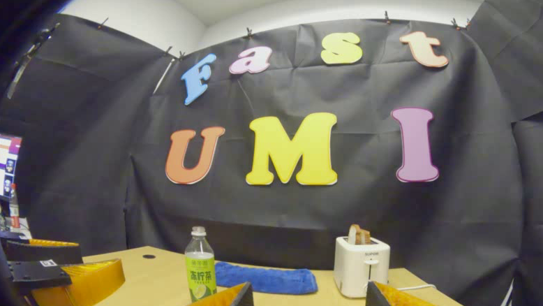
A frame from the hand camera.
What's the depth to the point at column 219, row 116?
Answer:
1.060 meters
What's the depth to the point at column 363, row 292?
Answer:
0.416 meters
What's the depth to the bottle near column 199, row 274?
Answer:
0.357 meters
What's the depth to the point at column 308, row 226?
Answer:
0.735 meters
